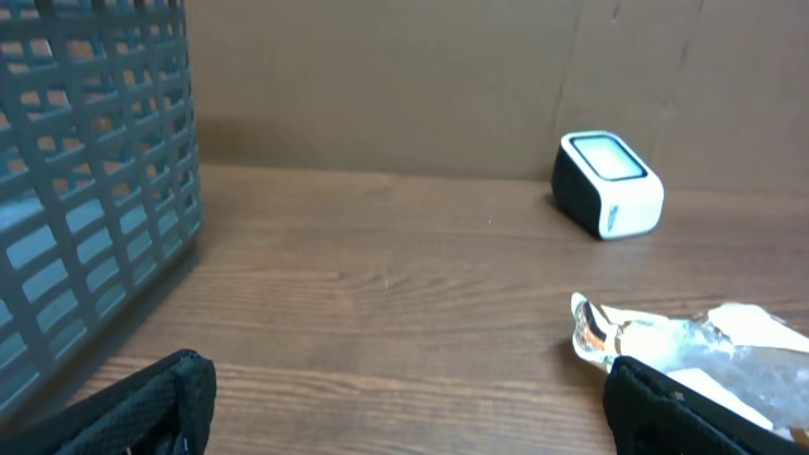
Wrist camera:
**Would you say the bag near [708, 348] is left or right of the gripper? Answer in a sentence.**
For the bag near [708, 348], it's right.

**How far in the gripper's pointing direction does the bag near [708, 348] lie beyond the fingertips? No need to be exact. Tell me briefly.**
0.16 m or so.

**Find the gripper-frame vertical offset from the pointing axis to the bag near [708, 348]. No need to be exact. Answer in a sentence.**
Move 0.14 m down.

